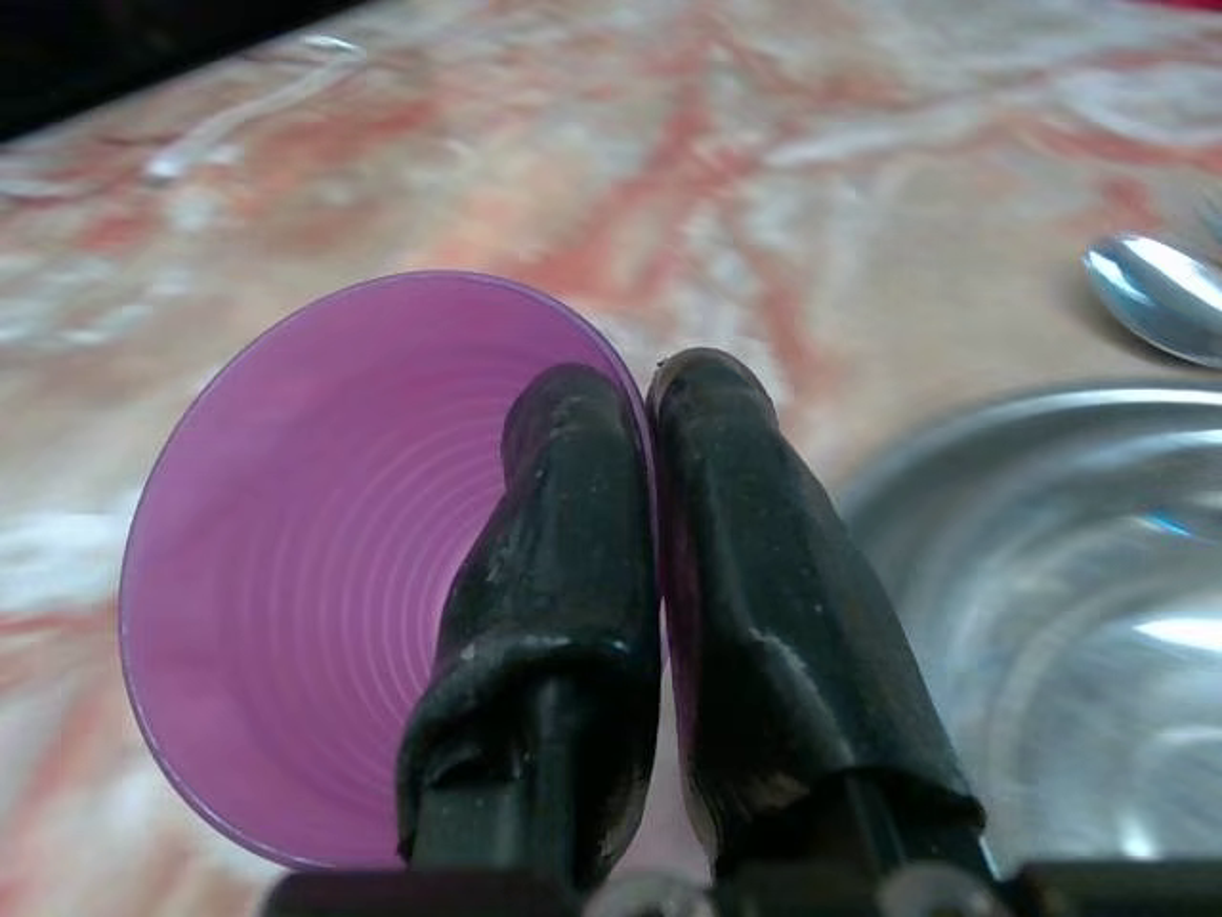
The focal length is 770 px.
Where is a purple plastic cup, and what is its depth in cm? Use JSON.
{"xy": [308, 575], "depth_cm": 12.3}
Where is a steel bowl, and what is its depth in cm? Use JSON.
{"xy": [1070, 575], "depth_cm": 17.7}
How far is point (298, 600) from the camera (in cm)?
12.0
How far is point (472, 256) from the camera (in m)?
0.350
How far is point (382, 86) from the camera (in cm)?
53.8
